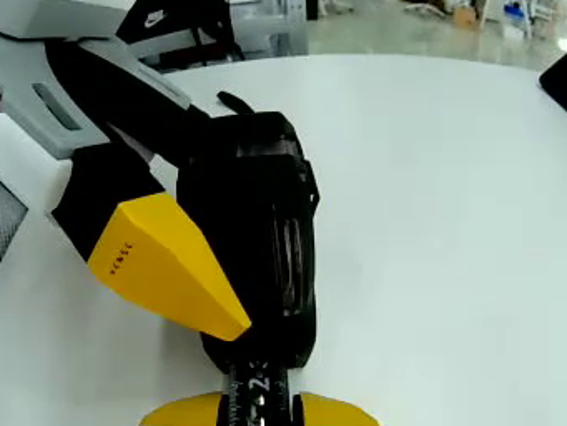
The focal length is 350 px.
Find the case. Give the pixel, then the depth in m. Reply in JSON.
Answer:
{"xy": [265, 218], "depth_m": 0.118}

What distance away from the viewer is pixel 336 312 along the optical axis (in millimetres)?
167

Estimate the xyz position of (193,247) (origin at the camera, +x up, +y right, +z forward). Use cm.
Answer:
(-1.0, -2.6, 9.8)

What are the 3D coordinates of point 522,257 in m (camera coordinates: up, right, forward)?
(-0.026, 0.147, 0.178)

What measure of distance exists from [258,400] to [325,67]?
1.277 ft

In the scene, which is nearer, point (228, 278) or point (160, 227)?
point (160, 227)

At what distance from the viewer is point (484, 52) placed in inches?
100.07

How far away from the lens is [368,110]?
12.45 inches

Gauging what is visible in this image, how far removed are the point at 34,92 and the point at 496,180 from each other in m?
0.282

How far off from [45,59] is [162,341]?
0.136 m

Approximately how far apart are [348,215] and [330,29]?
10.405ft

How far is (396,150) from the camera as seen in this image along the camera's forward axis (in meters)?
0.265

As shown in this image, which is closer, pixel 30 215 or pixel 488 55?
pixel 30 215

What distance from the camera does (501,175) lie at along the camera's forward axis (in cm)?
23.8

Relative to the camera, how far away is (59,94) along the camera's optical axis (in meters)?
0.095

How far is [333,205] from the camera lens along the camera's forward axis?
22.3 cm

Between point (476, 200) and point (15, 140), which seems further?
point (476, 200)

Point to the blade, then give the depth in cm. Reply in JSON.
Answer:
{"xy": [261, 391], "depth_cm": 11.3}

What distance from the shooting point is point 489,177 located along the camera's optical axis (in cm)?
23.6
